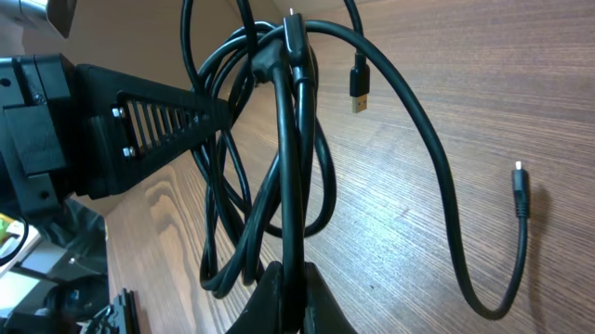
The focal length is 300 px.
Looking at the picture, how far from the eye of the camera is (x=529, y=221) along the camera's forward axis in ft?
0.786

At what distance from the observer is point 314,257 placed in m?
0.342

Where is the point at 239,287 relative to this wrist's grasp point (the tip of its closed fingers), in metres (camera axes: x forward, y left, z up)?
(0.289, 0.070, -0.120)

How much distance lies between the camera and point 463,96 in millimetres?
351

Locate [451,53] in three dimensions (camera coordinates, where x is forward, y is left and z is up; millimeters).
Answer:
(403, -212, 153)

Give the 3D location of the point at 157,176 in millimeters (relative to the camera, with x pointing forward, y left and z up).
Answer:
(777, 353, -27)

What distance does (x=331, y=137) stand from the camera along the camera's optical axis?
449 millimetres

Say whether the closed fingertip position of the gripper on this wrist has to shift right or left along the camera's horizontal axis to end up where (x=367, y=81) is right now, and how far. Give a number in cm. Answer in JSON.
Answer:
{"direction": "right", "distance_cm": 4.8}

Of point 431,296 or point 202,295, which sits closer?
point 431,296

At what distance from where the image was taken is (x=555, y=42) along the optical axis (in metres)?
0.320

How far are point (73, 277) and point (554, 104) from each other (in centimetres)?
274.3

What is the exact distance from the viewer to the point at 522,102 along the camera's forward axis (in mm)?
302

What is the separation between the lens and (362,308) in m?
0.277

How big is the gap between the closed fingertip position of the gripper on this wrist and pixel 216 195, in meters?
0.097

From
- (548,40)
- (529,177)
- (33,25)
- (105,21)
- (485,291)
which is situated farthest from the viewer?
(105,21)

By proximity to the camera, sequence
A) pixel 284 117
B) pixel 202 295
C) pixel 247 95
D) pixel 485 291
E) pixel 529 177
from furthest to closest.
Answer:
pixel 202 295 → pixel 529 177 → pixel 485 291 → pixel 247 95 → pixel 284 117

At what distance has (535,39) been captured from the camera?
0.337 meters

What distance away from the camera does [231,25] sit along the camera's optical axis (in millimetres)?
851

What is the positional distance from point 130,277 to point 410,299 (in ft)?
1.693

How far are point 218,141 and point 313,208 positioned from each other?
0.700ft

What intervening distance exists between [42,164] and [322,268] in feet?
0.884

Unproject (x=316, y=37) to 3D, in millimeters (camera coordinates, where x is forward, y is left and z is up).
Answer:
(696, -51, 299)

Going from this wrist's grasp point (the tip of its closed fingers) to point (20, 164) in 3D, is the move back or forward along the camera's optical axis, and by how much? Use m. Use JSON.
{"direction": "forward", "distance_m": 0.024}

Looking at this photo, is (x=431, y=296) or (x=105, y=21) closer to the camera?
(x=431, y=296)

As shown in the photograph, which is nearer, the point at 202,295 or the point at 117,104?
the point at 117,104

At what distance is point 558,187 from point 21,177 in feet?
1.129

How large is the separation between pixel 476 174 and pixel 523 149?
1.77 inches
